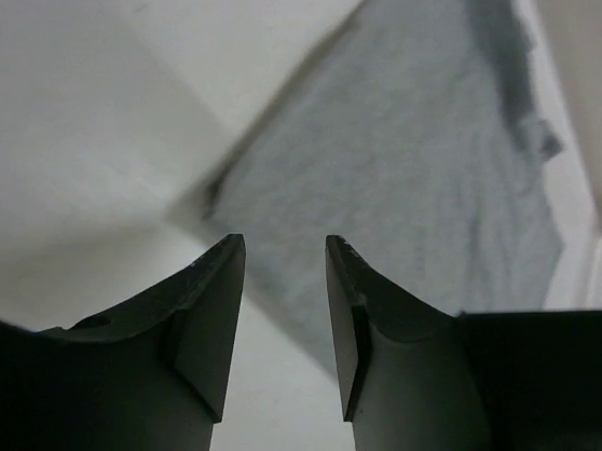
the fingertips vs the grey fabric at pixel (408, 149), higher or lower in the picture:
Lower
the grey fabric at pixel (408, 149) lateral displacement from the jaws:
Right 8.4 centimetres
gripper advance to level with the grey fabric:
13.3 centimetres
